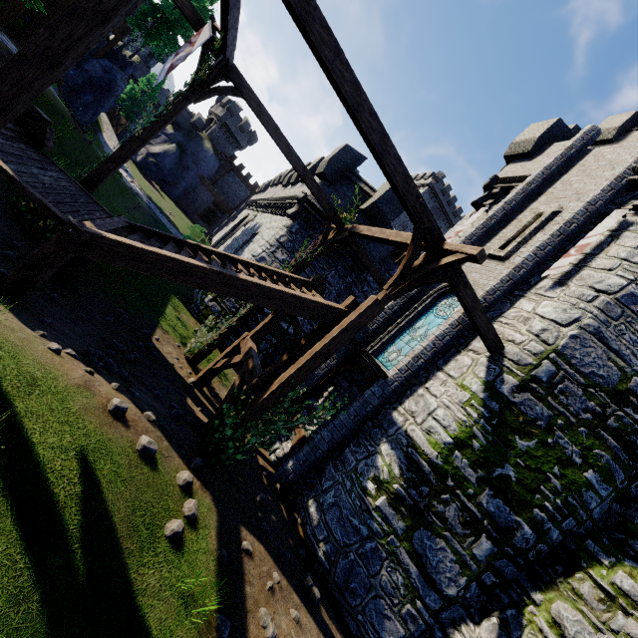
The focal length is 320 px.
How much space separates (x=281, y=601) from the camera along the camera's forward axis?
557cm

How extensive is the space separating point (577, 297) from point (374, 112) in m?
6.77

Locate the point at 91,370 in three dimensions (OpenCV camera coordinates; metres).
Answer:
(-3.74, 0.84, 5.24)

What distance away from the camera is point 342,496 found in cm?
816

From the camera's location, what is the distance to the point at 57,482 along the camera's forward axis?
3.60 m

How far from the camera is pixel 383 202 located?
14.8 m

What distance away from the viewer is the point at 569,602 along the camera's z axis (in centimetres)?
643

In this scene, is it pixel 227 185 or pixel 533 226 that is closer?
pixel 533 226

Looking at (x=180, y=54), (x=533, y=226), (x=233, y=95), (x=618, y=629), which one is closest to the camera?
(x=618, y=629)

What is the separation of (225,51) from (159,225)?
2000 cm

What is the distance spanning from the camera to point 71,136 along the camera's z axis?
1430 centimetres

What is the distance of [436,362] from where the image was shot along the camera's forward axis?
9.35 meters

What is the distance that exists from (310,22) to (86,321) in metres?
8.14

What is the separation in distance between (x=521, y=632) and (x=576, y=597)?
1315 millimetres

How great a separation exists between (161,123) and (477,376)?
11302 millimetres

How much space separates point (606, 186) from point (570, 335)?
5.05m

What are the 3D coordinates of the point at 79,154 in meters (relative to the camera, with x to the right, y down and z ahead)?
(-11.70, -8.05, 15.57)

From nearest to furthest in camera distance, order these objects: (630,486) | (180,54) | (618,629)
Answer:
(618,629) → (630,486) → (180,54)

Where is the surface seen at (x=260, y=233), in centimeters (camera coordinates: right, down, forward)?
(-367, -536, 2006)

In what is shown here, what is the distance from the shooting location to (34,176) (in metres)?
6.23

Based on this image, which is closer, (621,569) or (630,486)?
(621,569)

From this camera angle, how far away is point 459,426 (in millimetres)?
7723
